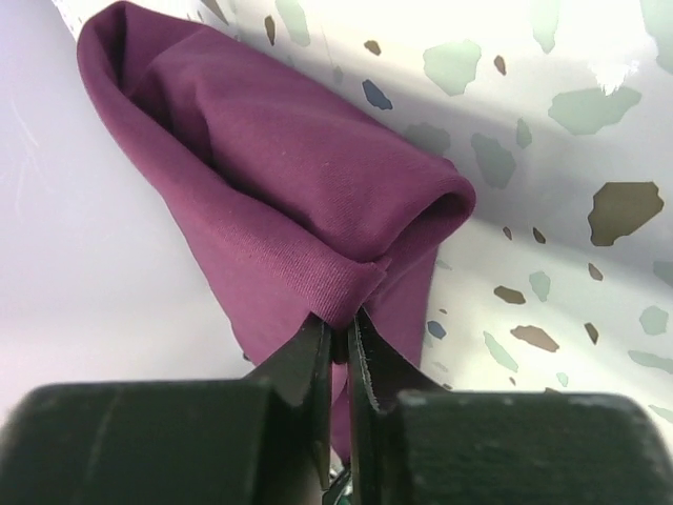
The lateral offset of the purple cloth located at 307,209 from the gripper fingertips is one centimetre to the left.
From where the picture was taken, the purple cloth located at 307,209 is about thirteen centimetres away.
